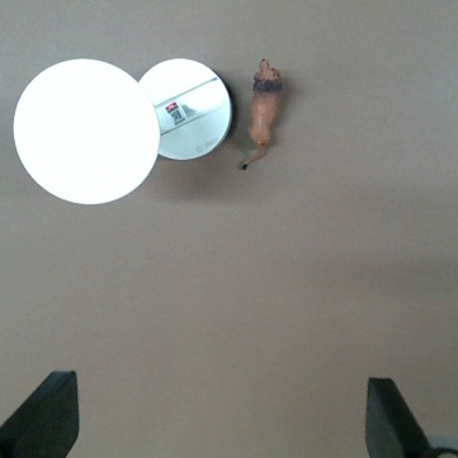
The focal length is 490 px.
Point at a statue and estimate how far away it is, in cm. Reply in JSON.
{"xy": [264, 116], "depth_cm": 55.8}
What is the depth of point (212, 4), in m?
0.59
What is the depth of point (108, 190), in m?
0.41
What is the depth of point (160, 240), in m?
0.64
